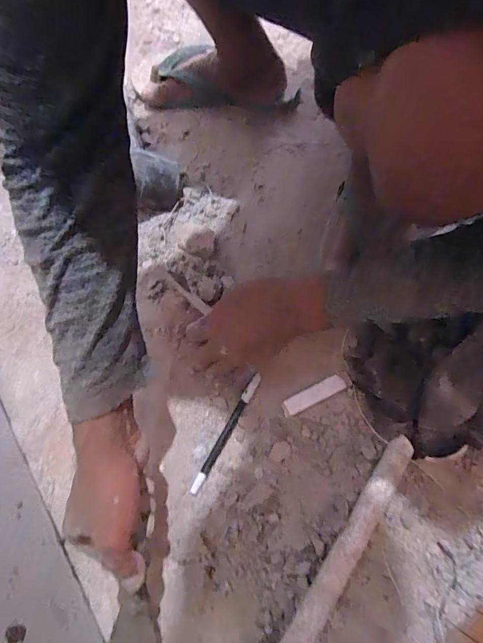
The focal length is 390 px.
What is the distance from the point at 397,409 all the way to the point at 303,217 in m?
0.302

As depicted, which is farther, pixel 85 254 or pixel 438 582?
pixel 438 582

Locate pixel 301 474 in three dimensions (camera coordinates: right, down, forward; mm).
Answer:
(66, 167, 418)

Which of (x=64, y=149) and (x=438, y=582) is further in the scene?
(x=438, y=582)

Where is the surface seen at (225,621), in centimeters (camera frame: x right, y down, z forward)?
(-1.5, 29.5, 37.8)

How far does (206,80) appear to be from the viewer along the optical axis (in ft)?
2.059

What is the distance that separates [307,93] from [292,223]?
0.266 meters

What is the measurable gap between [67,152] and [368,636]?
48.6 centimetres

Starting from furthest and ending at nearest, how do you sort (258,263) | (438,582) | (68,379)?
(258,263) → (438,582) → (68,379)

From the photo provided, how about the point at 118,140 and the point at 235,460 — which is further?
the point at 235,460

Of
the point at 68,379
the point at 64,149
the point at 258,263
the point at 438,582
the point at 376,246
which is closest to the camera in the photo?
the point at 64,149

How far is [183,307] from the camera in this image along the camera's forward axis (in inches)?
18.81

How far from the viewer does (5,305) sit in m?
0.532

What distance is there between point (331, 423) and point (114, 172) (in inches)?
13.05

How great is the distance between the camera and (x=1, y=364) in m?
0.504

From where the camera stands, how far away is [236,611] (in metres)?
0.379

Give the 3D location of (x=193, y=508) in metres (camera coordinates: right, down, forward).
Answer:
(-0.051, 0.198, 0.411)

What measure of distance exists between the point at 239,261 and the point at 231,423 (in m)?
0.224

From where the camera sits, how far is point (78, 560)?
406mm

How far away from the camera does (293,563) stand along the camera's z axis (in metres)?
0.387

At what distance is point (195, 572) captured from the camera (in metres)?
0.386

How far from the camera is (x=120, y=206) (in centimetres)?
31.1

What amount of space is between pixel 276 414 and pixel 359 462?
104 millimetres
